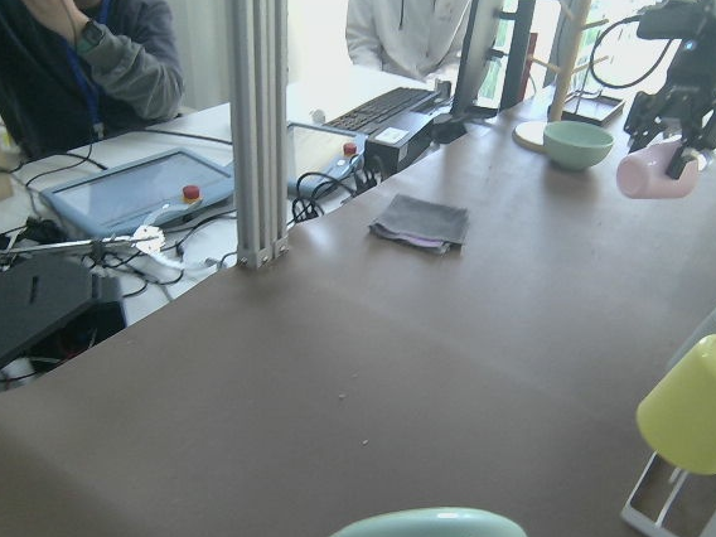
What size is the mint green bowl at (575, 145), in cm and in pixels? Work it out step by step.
Physical size ≈ 11.2 cm
Edges: (545, 146), (612, 146)
Apparent size = 612 - 545 = 67 px
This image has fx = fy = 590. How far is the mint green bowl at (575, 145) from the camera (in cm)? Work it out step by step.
Depth = focal length × physical size / apparent size = 590 × 11.2 / 67 = 98.6 cm
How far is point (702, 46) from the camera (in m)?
0.577
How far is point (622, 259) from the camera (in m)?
0.803
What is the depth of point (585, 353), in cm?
64.0
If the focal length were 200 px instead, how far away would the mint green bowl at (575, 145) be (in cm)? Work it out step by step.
Depth = focal length × physical size / apparent size = 200 × 11.2 / 67 = 33.4 cm
